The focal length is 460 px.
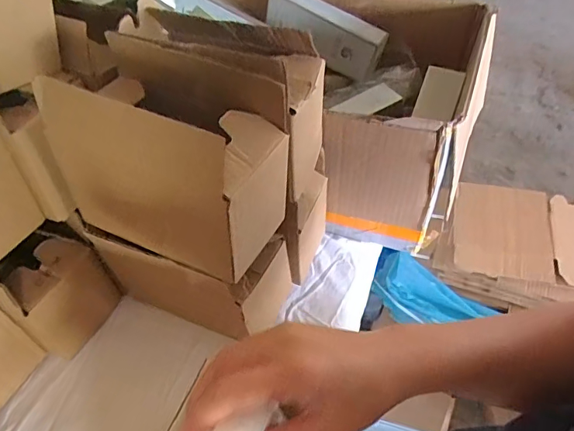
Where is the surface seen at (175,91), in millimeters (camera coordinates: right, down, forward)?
(-100, -112, 411)

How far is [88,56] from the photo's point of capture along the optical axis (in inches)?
16.84

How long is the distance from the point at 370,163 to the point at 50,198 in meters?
0.35

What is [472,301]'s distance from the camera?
85.2cm

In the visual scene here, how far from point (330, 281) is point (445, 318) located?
0.39 metres

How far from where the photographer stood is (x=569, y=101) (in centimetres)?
200.5

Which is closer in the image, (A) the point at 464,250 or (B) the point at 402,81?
(B) the point at 402,81

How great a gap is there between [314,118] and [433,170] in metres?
0.15

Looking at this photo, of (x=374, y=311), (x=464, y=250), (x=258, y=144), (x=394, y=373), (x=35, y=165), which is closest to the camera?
(x=394, y=373)

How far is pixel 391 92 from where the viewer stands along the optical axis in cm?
62.9

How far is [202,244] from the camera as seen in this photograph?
0.39 metres

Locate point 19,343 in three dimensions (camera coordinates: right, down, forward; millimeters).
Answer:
(-293, 140, 501)

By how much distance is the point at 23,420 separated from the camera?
1.595ft

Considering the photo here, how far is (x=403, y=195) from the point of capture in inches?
22.43

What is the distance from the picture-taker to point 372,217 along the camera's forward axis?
61.3 cm

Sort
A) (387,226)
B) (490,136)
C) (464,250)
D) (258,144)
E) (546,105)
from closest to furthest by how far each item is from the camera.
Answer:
1. (258,144)
2. (387,226)
3. (464,250)
4. (490,136)
5. (546,105)

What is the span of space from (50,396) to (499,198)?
32.22 inches

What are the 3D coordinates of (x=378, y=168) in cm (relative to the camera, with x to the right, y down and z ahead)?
(10.9, -5.6, 54.8)

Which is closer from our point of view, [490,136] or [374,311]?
[374,311]

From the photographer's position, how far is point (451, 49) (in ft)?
2.72

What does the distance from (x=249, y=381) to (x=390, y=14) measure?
2.237 feet

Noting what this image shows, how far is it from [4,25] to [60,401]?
0.38 meters

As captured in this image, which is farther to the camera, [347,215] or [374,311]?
[374,311]
